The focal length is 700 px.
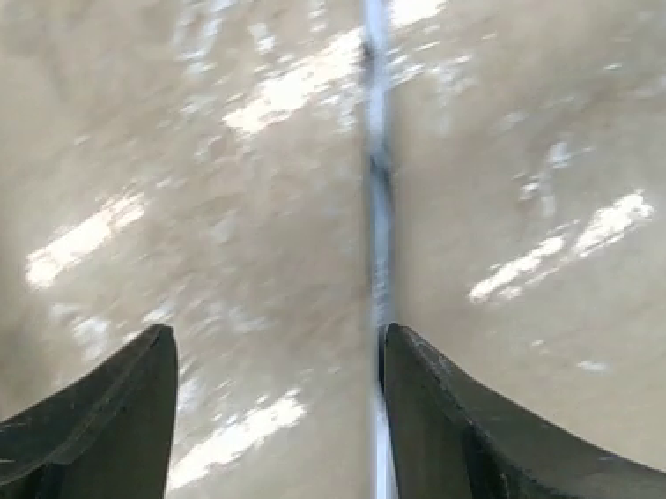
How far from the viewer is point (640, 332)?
8.95 inches

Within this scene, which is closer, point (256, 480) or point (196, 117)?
point (196, 117)

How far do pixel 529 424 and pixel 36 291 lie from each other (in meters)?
0.197

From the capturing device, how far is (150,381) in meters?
0.114

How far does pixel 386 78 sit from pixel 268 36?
0.129ft

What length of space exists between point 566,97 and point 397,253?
70mm

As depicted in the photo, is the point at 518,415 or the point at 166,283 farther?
the point at 166,283

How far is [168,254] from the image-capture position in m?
0.233

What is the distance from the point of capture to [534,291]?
0.227 m

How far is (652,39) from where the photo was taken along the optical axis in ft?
0.691

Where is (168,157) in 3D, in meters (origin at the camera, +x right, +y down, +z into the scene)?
(-0.055, -0.030, 0.227)

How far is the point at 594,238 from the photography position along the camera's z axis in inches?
8.77

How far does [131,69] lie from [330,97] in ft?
0.216

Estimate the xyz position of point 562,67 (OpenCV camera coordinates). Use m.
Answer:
(0.069, -0.055, 0.214)

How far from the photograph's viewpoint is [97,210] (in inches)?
9.15

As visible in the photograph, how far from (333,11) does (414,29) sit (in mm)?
25

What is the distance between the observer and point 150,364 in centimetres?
11.6

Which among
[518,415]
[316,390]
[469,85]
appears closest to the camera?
[518,415]

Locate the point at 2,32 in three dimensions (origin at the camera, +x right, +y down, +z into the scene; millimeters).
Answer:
(-111, -73, 224)

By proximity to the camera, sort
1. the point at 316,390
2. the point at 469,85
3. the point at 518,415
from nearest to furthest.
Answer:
the point at 518,415
the point at 469,85
the point at 316,390

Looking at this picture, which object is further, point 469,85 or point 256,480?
point 256,480

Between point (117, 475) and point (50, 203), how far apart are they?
6.42 inches

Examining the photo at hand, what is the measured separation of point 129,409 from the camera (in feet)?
0.326
